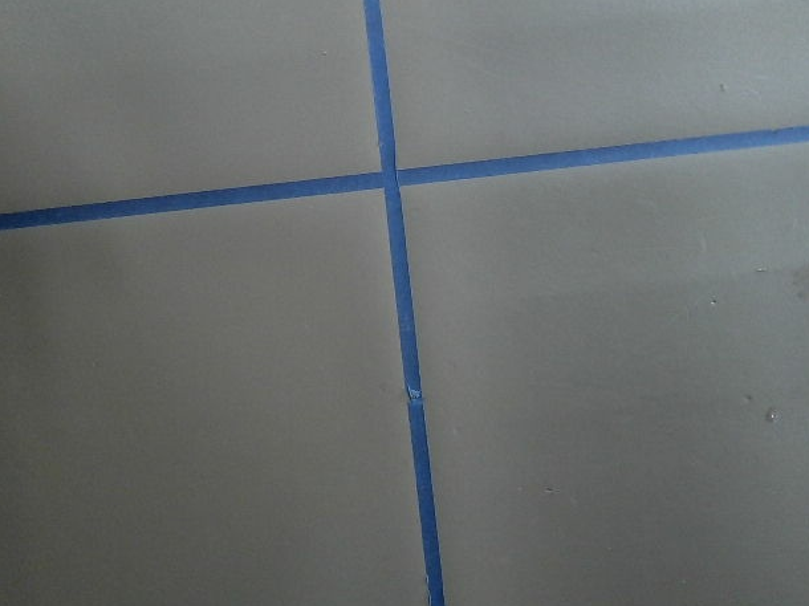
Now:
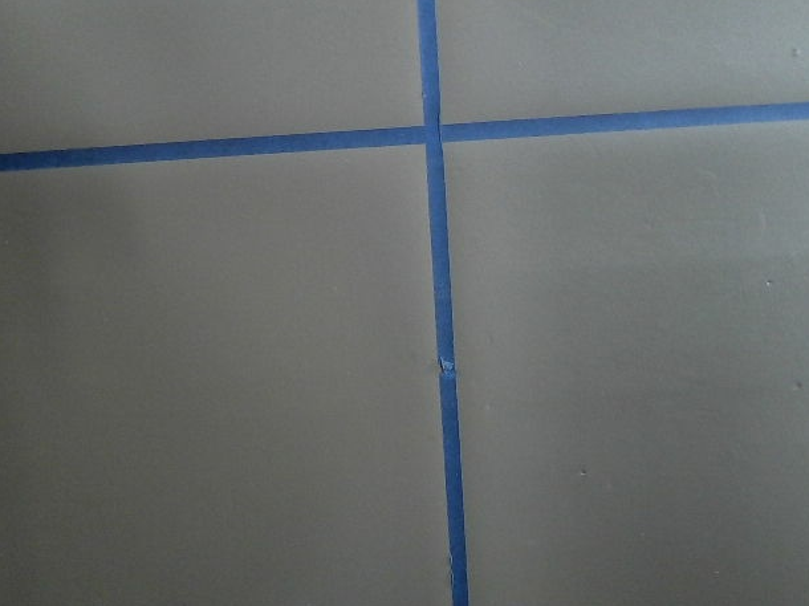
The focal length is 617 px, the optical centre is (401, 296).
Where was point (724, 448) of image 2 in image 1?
[682, 461]
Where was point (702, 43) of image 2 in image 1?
[635, 84]
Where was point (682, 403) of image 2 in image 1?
[639, 420]
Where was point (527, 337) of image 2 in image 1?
[488, 363]
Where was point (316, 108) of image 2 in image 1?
[281, 159]
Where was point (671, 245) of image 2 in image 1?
[619, 272]
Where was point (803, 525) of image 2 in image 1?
[763, 533]
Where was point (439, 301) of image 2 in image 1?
[404, 333]
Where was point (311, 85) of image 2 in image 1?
[276, 139]
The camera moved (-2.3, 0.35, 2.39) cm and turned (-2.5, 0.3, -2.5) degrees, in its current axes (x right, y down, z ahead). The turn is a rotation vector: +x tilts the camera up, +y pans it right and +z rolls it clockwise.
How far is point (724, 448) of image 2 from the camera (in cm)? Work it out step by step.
Match in image 1: (682, 461)
Lens distortion: small
With the camera's turn undone = (682, 461) rotated by (2.5, -0.3, 2.5) degrees = (668, 444)
Shift in x = 668 − 724 = -56 px
Pixels from centre = 668 − 401 = 267 px
Depth = (focal length × move right − pixels from centre × move ahead) / shift = (617 × (-2.3) − 267 × 2.39) / (-56) = (-1419.1 − 638.13) / (-56) = -2057.23 / (-56) = 36.7 cm
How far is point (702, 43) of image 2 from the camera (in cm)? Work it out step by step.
Match in image 1: (635, 84)
Lens distortion: small
With the camera's turn undone = (635, 84) rotated by (2.5, -0.3, 2.5) degrees = (645, 64)
Shift in x = 645 − 702 = -57 px
Pixels from centre = 645 − 401 = 244 px
Depth = (focal length × move right − pixels from centre × move ahead) / shift = (617 × (-2.3) − 244 × 2.39) / (-57) = (-1419.1 − 583.16) / (-57) = -2002.26 / (-57) = 35.1 cm
